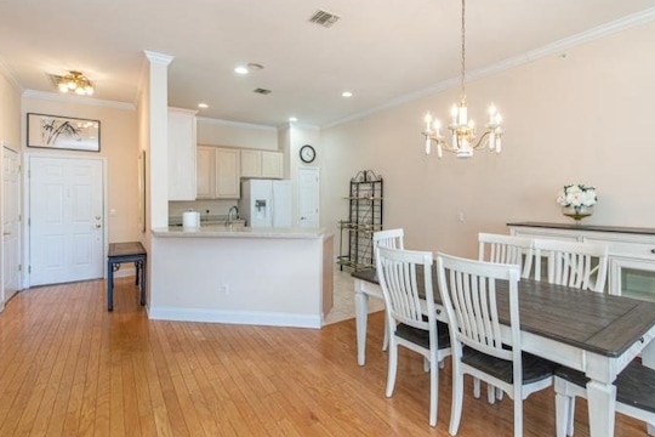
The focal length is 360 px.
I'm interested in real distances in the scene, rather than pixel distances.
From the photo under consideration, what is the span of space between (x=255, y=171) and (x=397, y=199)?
282 cm

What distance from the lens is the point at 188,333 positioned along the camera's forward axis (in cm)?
365

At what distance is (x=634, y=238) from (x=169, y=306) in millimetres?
4352

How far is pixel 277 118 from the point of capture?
6.70 m

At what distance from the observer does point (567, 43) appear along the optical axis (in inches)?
129

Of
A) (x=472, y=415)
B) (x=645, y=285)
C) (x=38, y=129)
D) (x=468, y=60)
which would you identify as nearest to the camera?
(x=472, y=415)

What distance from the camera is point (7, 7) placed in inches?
119

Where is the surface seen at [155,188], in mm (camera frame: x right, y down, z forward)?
(-1809, -320, 3977)

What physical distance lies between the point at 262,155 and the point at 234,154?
53 cm

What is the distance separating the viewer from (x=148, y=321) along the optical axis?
4005 millimetres

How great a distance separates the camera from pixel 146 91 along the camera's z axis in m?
4.27

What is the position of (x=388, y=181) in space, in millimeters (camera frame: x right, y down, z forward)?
(973, -586, 5649)

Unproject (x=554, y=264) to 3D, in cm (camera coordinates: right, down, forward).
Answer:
(163, 32, 250)

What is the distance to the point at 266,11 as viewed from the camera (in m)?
2.93

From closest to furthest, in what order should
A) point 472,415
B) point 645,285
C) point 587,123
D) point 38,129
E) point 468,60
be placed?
point 472,415
point 645,285
point 587,123
point 468,60
point 38,129

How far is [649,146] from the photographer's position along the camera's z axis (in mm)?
2839

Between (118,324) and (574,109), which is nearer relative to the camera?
(574,109)

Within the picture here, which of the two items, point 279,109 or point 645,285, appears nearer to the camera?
point 645,285

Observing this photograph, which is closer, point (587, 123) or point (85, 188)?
point (587, 123)

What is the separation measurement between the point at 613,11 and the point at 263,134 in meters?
5.84

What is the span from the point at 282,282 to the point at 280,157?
3.85m

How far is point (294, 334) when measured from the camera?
357 cm

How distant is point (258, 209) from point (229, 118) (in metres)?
1.79
